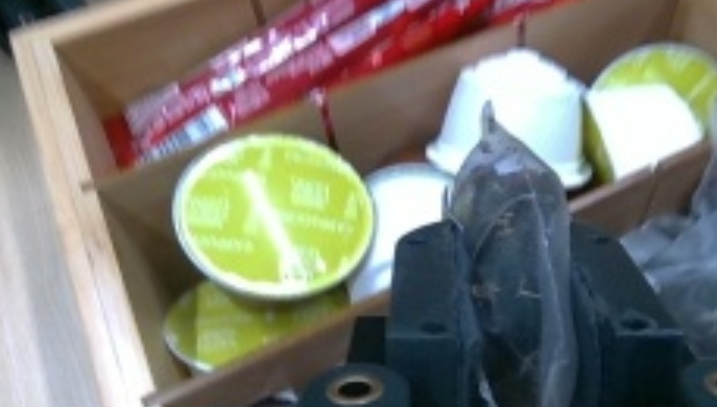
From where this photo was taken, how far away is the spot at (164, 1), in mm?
Measured from the camera, the spot at (164, 1) is 243mm away.
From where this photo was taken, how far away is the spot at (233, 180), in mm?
Measured from the camera, the spot at (233, 180) is 192mm away.
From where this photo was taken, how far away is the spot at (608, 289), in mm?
Measured from the camera, the spot at (608, 289) is 81mm away.
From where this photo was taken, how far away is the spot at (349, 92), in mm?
Measured from the camera, the spot at (349, 92) is 210mm away.
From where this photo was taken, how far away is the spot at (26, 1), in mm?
Measured from the camera, the spot at (26, 1) is 286mm away.
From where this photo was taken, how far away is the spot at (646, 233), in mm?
Measured from the camera, the spot at (646, 233) is 165mm away.
